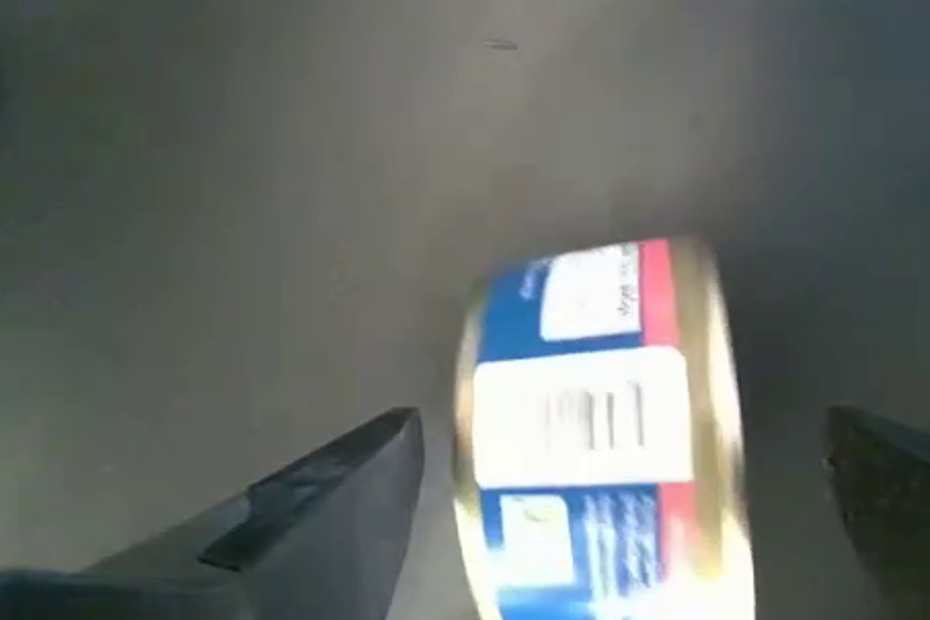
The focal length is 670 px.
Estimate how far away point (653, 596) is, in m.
0.108
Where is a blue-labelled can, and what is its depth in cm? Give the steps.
Pixel: (598, 452)
Edges: (456, 479), (742, 453)
Size in pixels = √((742 - 456)² + (479 - 453)²) = 287 px
Actual size ≈ 4.9 cm
Depth = focal length × actual size / size in pixels = 670 × 4.9 / 287 = 11.4 cm
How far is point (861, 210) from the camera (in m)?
0.184
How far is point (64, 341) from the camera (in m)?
0.201
